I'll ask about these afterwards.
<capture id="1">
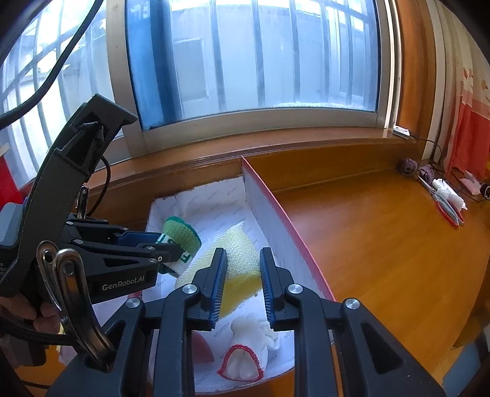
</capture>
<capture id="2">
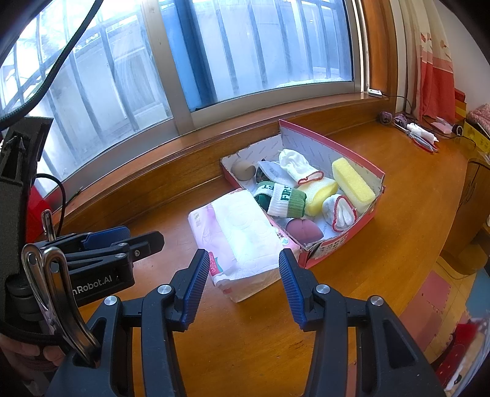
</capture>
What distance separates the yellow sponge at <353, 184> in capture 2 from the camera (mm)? 239
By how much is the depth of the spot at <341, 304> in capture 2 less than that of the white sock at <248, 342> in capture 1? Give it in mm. 47
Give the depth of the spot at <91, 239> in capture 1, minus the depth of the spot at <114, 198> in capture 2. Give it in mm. -213
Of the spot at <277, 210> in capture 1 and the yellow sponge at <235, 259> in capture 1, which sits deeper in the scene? spot at <277, 210> in capture 1
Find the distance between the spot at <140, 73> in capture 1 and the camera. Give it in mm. 257
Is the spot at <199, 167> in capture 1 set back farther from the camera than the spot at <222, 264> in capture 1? yep
